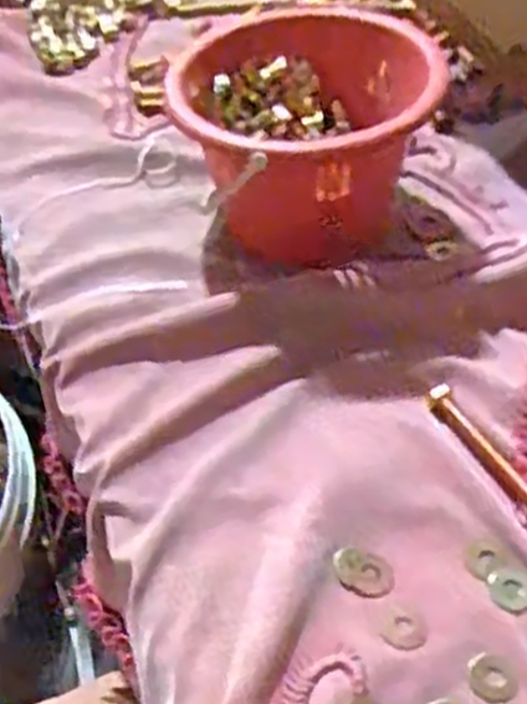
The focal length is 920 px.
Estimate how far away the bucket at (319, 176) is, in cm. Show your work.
Edges: (165, 88), (448, 88)
Real size ≈ 19.3 cm
Apparent size = 448 - 165 = 283 px
Depth = focal length · real size / apparent size = 920 · 19.3 / 283 = 62.7 cm
